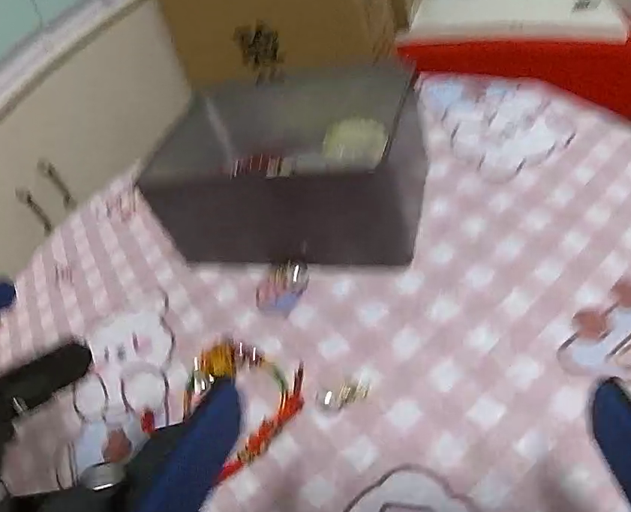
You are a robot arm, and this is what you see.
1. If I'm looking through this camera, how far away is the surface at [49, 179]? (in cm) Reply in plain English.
The surface at [49, 179] appears at a camera distance of 74.8 cm.
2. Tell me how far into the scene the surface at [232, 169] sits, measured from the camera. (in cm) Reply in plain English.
The distance between the lens and the surface at [232, 169] is 32.7 cm.
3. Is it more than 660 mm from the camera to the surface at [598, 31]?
yes
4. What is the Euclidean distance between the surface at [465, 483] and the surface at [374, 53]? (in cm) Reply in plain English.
In the real scene, the surface at [465, 483] and the surface at [374, 53] are separated by 97.6 cm, point to point.
